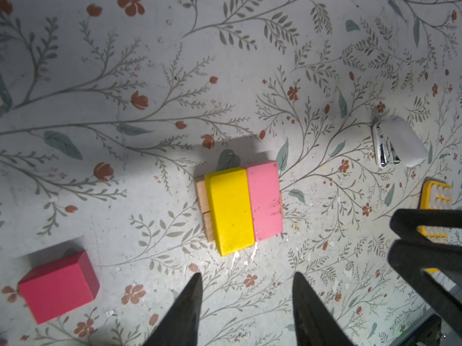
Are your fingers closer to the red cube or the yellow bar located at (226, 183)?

the yellow bar

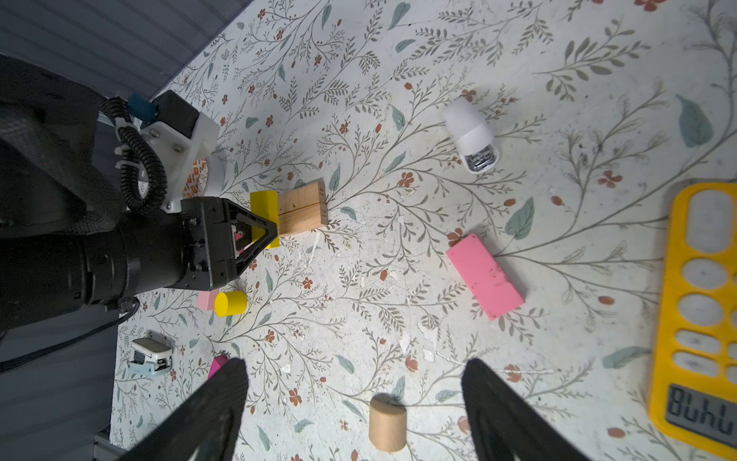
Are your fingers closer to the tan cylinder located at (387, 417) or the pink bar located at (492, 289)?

the pink bar

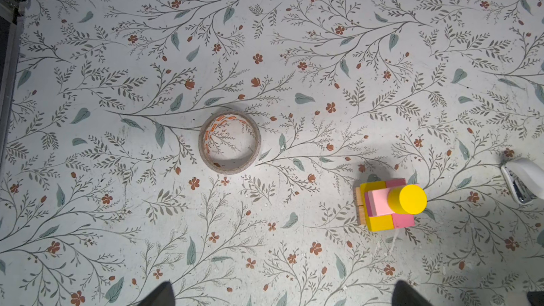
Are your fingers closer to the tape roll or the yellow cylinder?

the yellow cylinder

